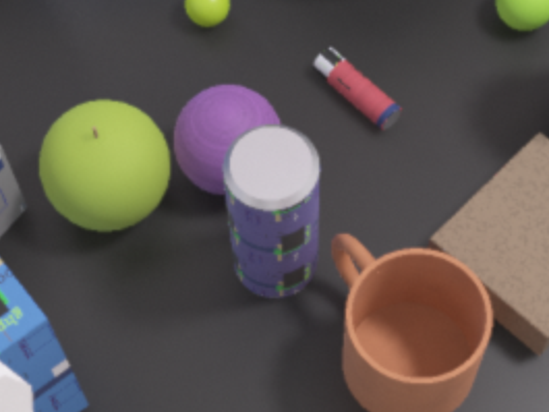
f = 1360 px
Question: How much distance separates the camera from the battery at (x=357, y=87)? Give it in centimetres. No need to be exact. Leave out the unit.
Answer: 90

Question: Tell me the distance from the viewpoint to the ball at (x=216, y=131). Give it in centimetres. No need to be exact. Leave out the unit.
Answer: 83

Question: Pixel (x=386, y=81) is how far from the camera? Give it in centimetres. No need to be exact. Leave out the unit.
Answer: 92

Question: closer one? pixel (x=436, y=270) / pixel (x=521, y=83)
Answer: pixel (x=436, y=270)

Question: Calculate the distance from the ball at (x=216, y=131) to the battery at (x=357, y=87). Give it in centimetres. No need to be exact. Leave out the unit.
Answer: 12

Question: How far would I have to move to get from pixel (x=13, y=160) to pixel (x=521, y=83) in a straight line? Give it in centimetres. No need to be exact. Leave out the unit.
Answer: 34

